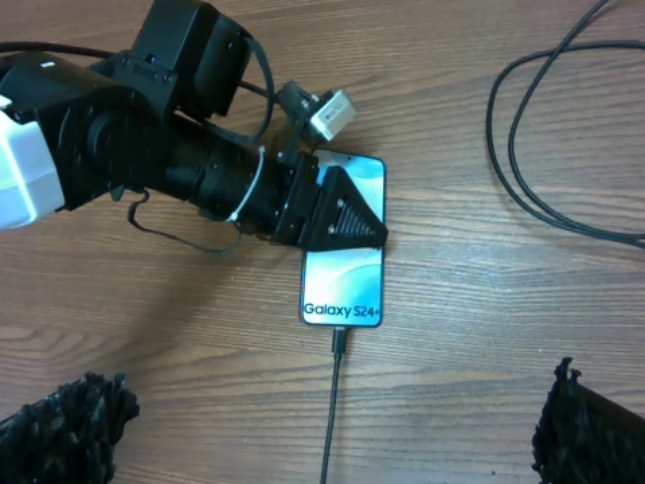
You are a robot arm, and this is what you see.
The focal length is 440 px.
viewer distance to the point at <179, 270> = 46.1 centimetres
the phone near <343, 288> depth (from camera) = 40.1 centimetres
farther from viewpoint the point at <630, 227> vs the point at <199, 436> = the point at <199, 436>
depth to the point at <602, 330> = 34.4 centimetres
range to the point at <237, 370> = 42.3 centimetres
